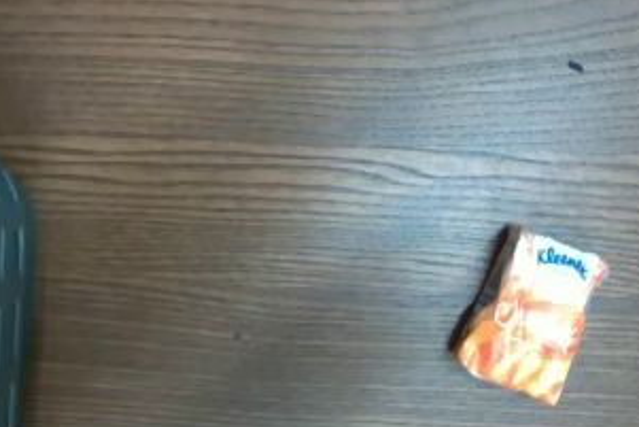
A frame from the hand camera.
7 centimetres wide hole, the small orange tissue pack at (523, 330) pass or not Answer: Yes
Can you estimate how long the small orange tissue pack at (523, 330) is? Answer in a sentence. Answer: The longest measurement of the small orange tissue pack at (523, 330) is around 7.1 centimetres.
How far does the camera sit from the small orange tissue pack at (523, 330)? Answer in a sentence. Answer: Looking through the camera, the small orange tissue pack at (523, 330) is about 32.4 centimetres away.
